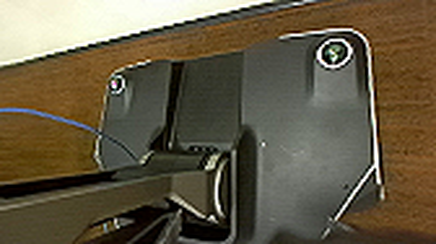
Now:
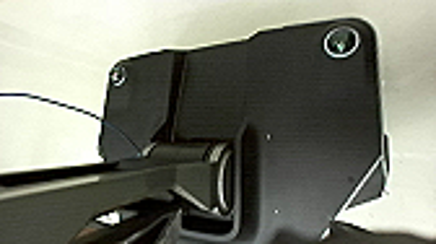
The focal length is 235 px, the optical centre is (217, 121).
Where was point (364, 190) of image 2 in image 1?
[359, 196]
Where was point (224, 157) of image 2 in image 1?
[220, 164]
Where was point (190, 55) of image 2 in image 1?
[188, 65]
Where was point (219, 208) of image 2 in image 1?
[216, 216]
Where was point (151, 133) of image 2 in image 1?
[149, 141]
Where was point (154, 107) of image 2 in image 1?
[152, 115]
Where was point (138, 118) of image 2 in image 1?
[136, 126]
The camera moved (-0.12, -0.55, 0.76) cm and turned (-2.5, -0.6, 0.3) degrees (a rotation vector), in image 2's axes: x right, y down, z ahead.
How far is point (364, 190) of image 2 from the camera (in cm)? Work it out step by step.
Match in image 1: (359, 196)
Lens distortion: small
With the camera's turn undone = (359, 196) rotated by (2.5, 0.6, -0.3) degrees = (361, 185)
Parallax in y = 185 − 190 = -5 px, too small to triangulate
Depth ≈ 37.8 cm
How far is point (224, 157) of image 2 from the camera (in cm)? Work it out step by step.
Match in image 1: (220, 164)
Lens distortion: small
With the camera's turn undone = (220, 164) rotated by (2.5, 0.6, -0.3) degrees = (223, 153)
Parallax in y = 153 − 157 = -4 px, too small to triangulate
Depth ≈ 38.7 cm
